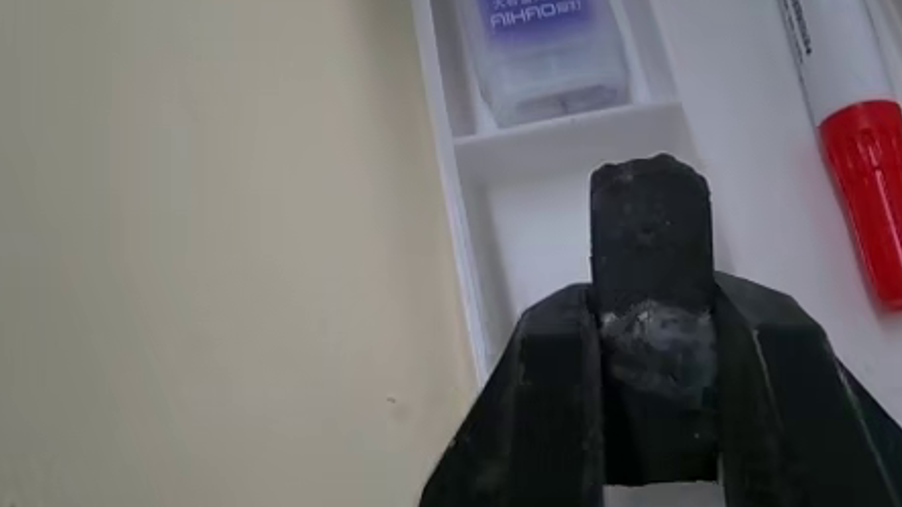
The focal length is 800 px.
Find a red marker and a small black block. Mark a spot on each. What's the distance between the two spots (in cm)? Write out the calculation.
Red marker: pixel (817, 41), depth ≈ 14.1 cm
Small black block: pixel (648, 247), depth ≈ 9.3 cm
Difference across the image ≈ 5.0 cm
Depth difference = 14.1 − 9.3 = 4.8 cm
Straight-line distance = √(difference across the image² + depth difference²) = √(5.0² + 4.8²) = 6.9 cm
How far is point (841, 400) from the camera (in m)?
0.072
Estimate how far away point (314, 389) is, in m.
0.129
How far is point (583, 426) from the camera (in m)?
0.070
